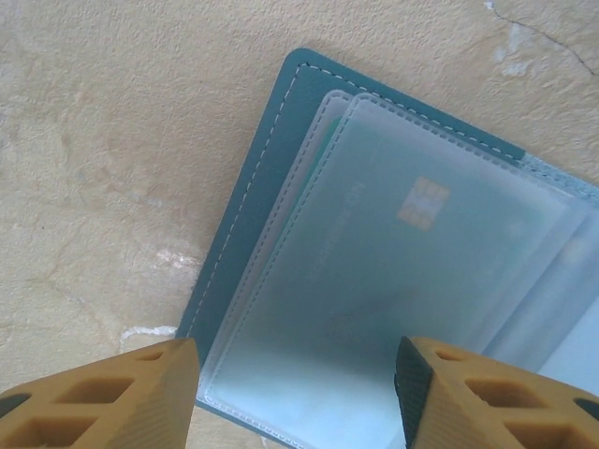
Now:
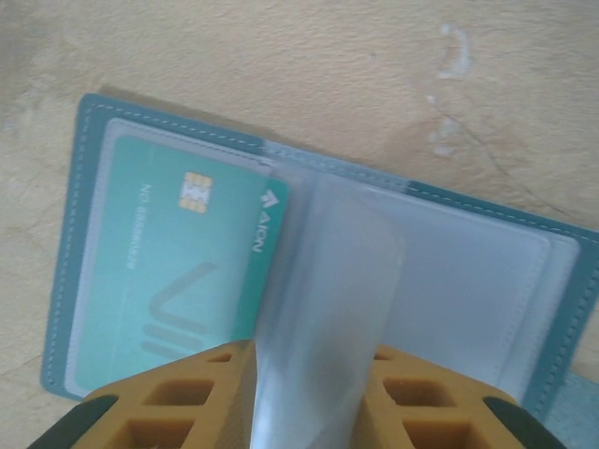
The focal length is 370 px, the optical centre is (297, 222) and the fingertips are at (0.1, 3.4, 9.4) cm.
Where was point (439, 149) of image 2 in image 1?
[510, 67]
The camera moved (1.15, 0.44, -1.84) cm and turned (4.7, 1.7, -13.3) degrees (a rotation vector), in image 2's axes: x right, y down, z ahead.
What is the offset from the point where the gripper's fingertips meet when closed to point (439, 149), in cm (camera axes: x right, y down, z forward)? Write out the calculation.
Same point in image 1: (510, 67)
Lens distortion: small
With the camera's turn undone = (510, 67) rotated by (-4.7, -1.7, 13.3) degrees = (516, 153)
Parallax in x = 516 - 439 = 77 px
Pixels from centre = 516 - 297 = 219 px
Depth = (focal length * move right - pixels from centre * move ahead) / parallax = (370 * 1.15 - 219 * (-1.84)) / 77 = (425.5 - (-402.96)) / 77 = 828.46 / 77 = 10.8 cm
Right of the camera = (x - centre x) * depth / focal length = (439 - 297) * 10.8 / 370 = 4.1 cm
Down from the camera = (y - centre y) * depth / focal length = (149 - 222) * 10.8 / 370 = -2.1 cm
Offset = (right, down, depth) - fingertips = (4.1, -2.1, 10.8) - (0.1, 3.4, 9.4) = (4.0, -5.5, 1.4) cm
Would closing now pinch that exact spot? no
